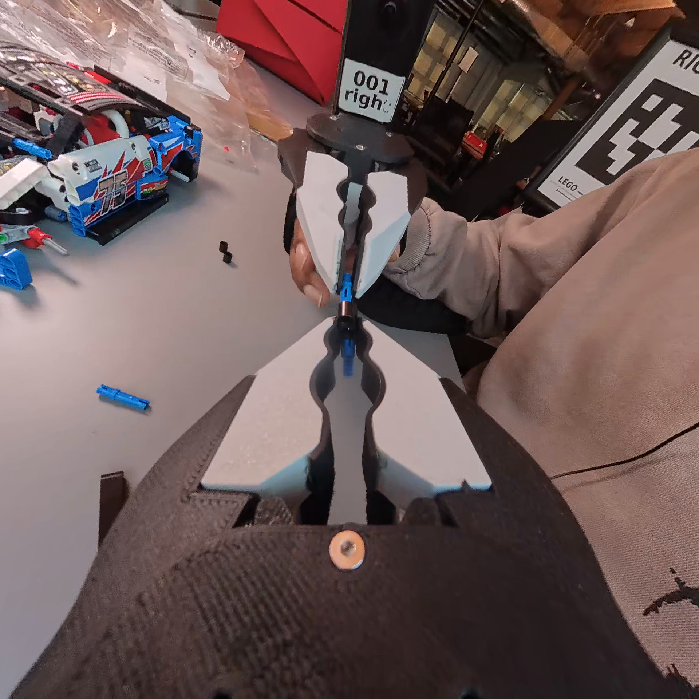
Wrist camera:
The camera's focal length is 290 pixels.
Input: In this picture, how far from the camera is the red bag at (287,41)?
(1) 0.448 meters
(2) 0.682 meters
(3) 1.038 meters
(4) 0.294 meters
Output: 2
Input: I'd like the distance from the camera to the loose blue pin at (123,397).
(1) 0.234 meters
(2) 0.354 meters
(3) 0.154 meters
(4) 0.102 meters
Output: 3
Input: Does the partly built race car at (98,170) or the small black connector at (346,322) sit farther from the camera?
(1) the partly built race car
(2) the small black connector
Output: 1
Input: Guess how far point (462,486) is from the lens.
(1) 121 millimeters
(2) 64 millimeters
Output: 2
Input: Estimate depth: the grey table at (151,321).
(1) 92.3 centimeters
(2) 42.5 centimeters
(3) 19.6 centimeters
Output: 3
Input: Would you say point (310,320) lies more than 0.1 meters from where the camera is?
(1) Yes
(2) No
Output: 1
